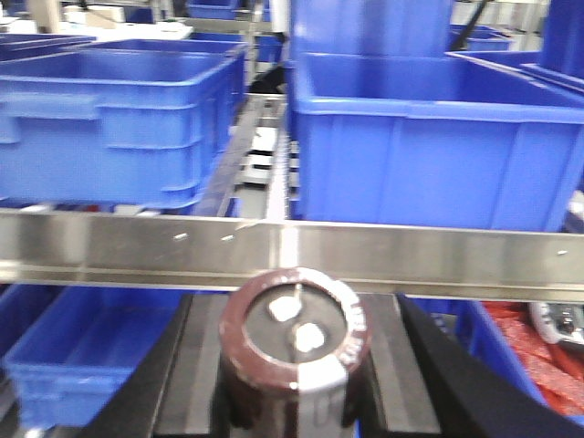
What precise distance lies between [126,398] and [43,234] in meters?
0.560

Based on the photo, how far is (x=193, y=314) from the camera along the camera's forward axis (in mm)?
98

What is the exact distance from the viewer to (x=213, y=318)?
0.318 feet

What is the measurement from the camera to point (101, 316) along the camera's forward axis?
1.216 m

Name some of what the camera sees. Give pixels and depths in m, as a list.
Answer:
- cylindrical capacitor (295, 332): 0.086 m

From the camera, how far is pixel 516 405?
0.069 meters

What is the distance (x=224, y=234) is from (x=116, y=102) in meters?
0.196

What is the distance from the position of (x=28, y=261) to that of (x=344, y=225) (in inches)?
15.79

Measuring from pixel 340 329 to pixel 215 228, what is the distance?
1.549 ft

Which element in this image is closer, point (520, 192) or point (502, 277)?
point (520, 192)

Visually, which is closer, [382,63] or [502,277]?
[502,277]

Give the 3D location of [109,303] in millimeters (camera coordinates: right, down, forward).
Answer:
(-497, 273, 1237)

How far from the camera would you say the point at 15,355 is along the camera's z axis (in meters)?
0.924

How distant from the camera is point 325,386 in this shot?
77 millimetres

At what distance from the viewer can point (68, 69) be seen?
0.849 meters

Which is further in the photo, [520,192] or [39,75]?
[39,75]

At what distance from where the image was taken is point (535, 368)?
3.295ft

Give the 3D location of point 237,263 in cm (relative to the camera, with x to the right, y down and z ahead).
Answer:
(-6.8, 7.5, 56.7)
